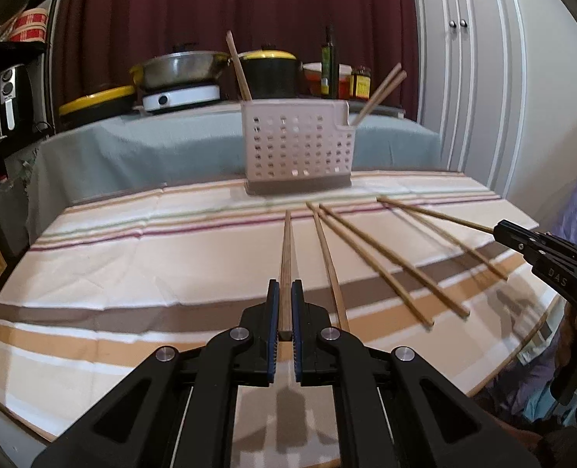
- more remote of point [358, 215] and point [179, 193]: point [179, 193]
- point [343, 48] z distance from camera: 85 centimeters
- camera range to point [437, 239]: 27 centimeters
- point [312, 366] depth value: 6 centimeters
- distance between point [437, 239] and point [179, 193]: 41 centimeters
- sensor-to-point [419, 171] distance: 52 centimeters
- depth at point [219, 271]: 22 centimeters
